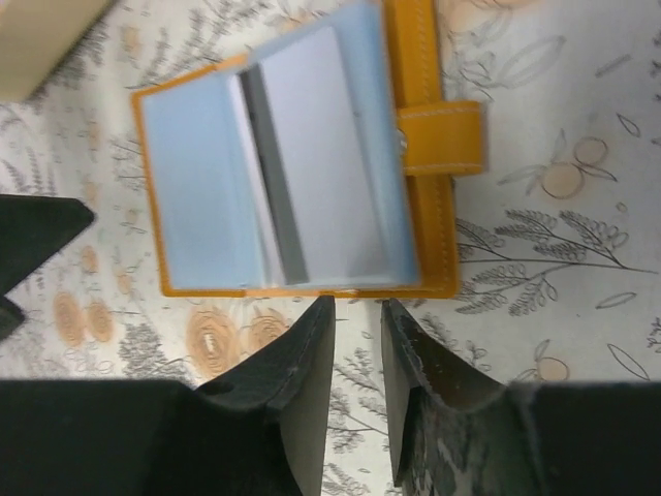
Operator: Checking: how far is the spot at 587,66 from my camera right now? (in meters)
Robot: About 0.122 m
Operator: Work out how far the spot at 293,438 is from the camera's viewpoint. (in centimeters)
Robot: About 6.8 cm
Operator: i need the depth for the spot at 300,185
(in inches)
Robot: About 6.7 in
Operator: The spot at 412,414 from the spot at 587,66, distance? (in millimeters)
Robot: About 111 mm
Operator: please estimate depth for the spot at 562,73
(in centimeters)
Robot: About 12.5 cm
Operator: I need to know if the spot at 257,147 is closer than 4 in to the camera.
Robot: No
